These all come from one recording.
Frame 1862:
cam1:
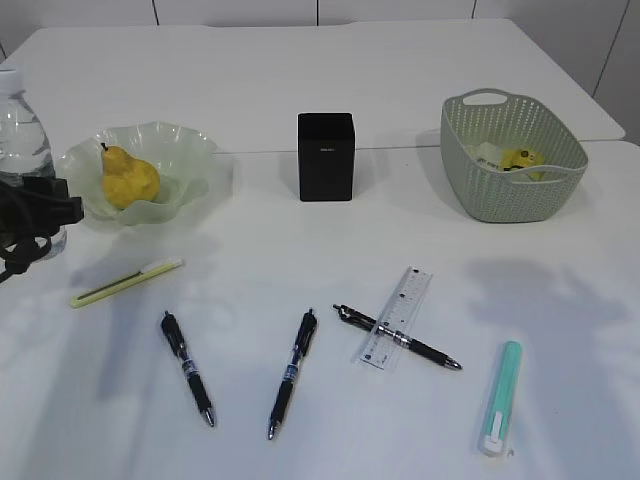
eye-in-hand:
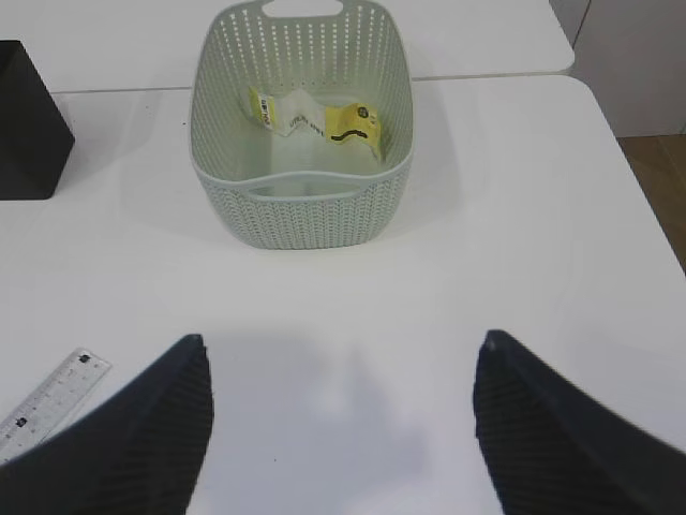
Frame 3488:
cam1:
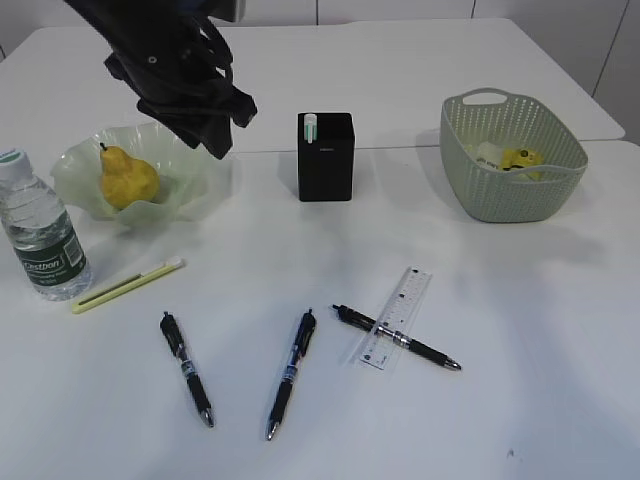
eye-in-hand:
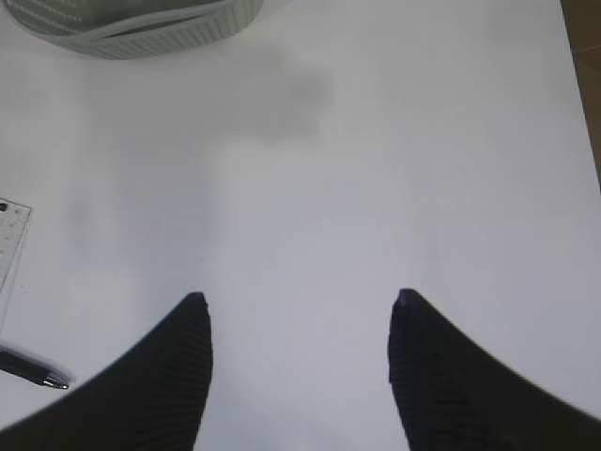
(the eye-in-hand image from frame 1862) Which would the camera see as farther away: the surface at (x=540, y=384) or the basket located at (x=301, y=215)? basket located at (x=301, y=215)
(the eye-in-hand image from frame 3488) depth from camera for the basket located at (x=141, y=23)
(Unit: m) 0.233
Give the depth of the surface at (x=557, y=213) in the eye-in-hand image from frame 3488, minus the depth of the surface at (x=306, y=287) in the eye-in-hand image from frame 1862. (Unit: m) -0.052
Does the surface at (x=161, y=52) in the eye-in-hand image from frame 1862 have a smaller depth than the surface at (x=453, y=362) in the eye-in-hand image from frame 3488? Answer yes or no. No
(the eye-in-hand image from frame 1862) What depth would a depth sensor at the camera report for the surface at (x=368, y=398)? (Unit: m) 0.339
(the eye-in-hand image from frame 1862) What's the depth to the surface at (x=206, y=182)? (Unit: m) 0.336
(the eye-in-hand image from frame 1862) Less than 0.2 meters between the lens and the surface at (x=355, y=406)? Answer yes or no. No
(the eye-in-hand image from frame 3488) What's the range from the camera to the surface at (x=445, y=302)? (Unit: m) 0.340
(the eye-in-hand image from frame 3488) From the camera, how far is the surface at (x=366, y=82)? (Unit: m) 0.333
